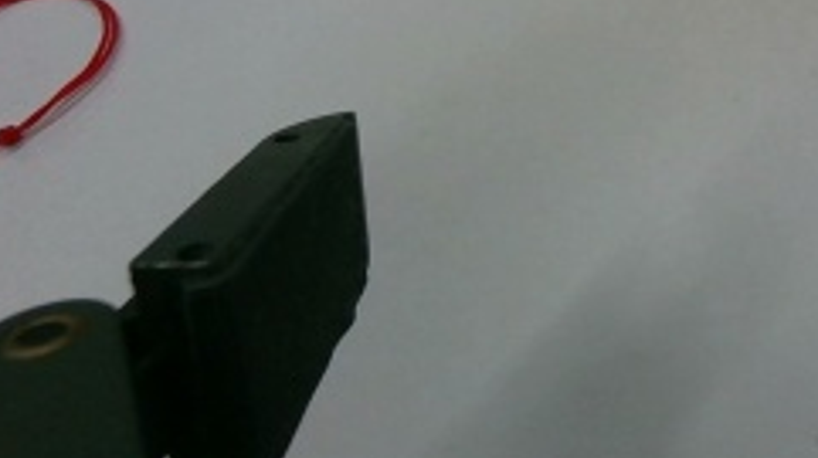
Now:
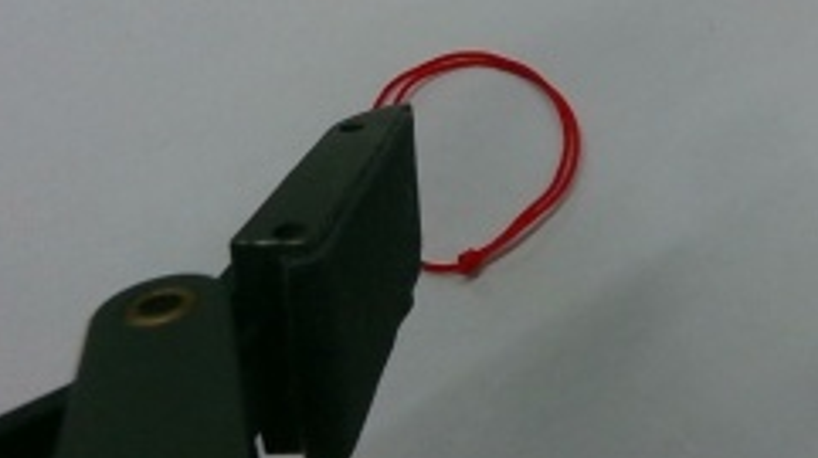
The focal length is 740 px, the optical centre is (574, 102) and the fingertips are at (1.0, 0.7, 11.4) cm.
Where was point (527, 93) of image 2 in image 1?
[82, 8]
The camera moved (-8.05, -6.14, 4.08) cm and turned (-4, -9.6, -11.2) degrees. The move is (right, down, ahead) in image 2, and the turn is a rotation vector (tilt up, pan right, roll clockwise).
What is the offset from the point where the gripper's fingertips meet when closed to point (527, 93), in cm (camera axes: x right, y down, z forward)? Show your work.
Match in image 1: (82, 8)
Lens distortion: small
Corrected for the turn = (82, 8) rotated by (4, 9.6, 11.2) degrees = (267, -110)
Parallax in x = 267 - 527 = -260 px
Pixels from centre = 267 - 574 = -307 px
Depth = (focal length * move right - pixels from centre * move ahead) / parallax = (740 * (-8.05) - (-307) * 4.08) / (-260) = (-5957 - (-1252.56)) / (-260) = -4704.44 / (-260) = 18.1 cm
Right of the camera = (x - centre x) * depth / focal length = (527 - 574) * 18.1 / 740 = -1.1 cm
Down from the camera = (y - centre y) * depth / focal length = (93 - 102) * 18.1 / 740 = -0.2 cm
From the fingertips = (right, down, depth) - fingertips = (-1.1, -0.2, 18.1) - (1.0, 0.7, 11.4) = (-2.1, -0.9, 6.7) cm
Between the fingers? no
